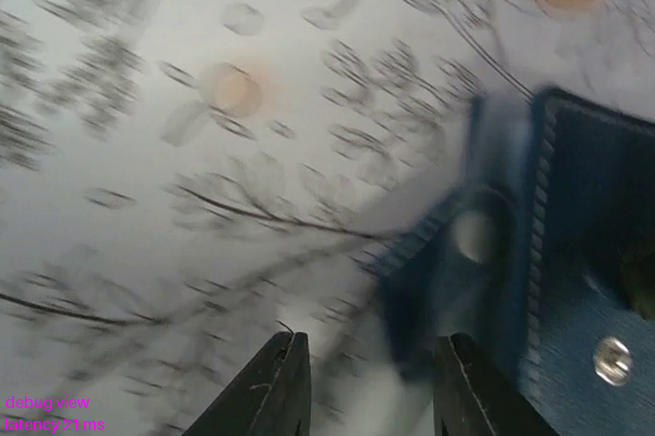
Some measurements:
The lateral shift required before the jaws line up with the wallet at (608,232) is 5.7 centimetres to the right.
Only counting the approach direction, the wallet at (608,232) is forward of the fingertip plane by 4.3 centimetres.
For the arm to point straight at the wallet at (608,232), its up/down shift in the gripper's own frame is 0.1 centimetres up.
